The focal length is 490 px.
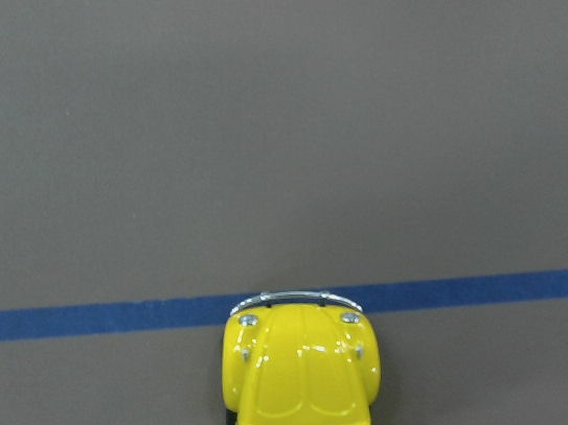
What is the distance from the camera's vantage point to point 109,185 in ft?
0.55

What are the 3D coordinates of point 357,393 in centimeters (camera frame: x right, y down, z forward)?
(1.9, 4.6, 12.4)

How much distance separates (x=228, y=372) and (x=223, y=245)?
4.8cm

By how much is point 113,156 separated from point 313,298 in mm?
86

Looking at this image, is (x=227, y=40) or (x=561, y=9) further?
(x=561, y=9)

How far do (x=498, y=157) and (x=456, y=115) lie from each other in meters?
0.02

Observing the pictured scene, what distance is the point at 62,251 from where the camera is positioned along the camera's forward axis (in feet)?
0.53

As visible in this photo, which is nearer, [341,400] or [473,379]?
[341,400]

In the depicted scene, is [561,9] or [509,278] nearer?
[509,278]

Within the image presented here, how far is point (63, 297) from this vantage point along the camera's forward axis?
15.9 cm

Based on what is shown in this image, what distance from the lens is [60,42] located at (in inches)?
6.93

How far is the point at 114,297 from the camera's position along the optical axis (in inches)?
6.34

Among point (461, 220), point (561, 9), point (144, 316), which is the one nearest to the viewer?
point (144, 316)

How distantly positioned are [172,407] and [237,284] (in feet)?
0.15

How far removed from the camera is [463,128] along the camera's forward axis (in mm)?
189

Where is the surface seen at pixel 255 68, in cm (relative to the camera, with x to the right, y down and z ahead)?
(-1.1, -5.4, 18.3)

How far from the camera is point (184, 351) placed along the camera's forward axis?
6.33 inches

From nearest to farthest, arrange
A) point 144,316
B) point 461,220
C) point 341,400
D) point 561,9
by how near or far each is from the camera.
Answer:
point 341,400 < point 144,316 < point 461,220 < point 561,9

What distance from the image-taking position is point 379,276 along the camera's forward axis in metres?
0.17

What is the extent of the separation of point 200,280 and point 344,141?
2.89 inches

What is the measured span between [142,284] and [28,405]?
0.05 metres

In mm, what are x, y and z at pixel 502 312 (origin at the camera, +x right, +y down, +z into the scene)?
(78, 36, 176)

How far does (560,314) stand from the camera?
17.9 cm
